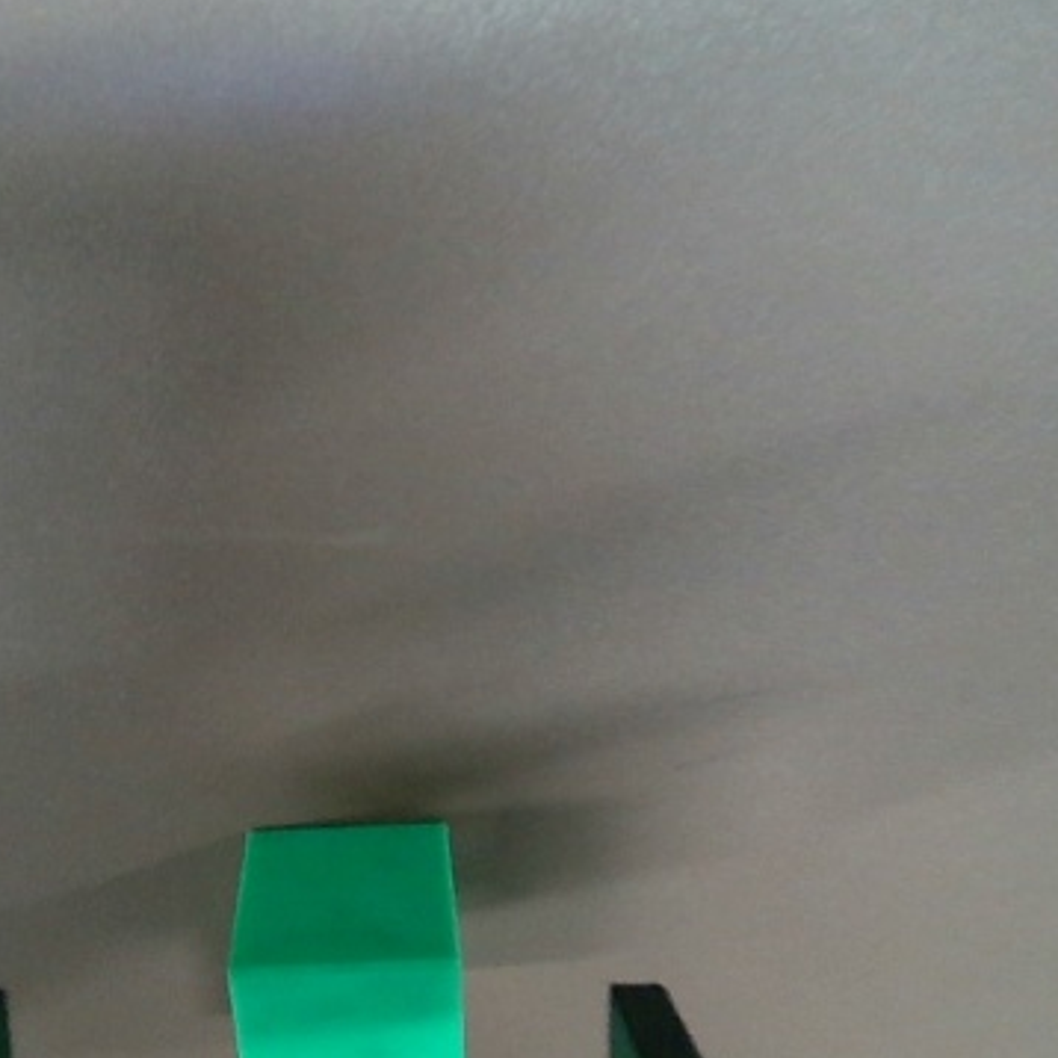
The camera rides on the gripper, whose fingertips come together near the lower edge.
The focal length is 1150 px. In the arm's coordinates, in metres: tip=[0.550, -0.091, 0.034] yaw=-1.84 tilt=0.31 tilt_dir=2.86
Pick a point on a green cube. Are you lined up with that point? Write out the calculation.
Green cube: pixel (356, 973)
Where the gripper would land: (313, 969)
Gap right in the image ~ 0.006 m
Gap up in the image ~ 0.001 m
Image right, in the arm's axes = (cos(yaw), sin(yaw)) = (cos(-1.84), sin(-1.84)) = (-0.266, -0.964)
Image up, in the arm's axes = (-sin(yaw), cos(yaw)) = (0.964, -0.266)
Move = gap right * image right + gap up * image up = 0.006 * (-0.266, -0.964) + 0.001 * (0.964, -0.266) = (-0.001, -0.006) m
New position = tip + move = (0.550, -0.091) + (-0.001, -0.006) = (0.549, -0.097) m
Distance to move = sqrt((-0.001)**2 + (-0.006)**2) = 0.006 m
Lined up (within 0.02 m)? 0.006 < 0.02, so yes
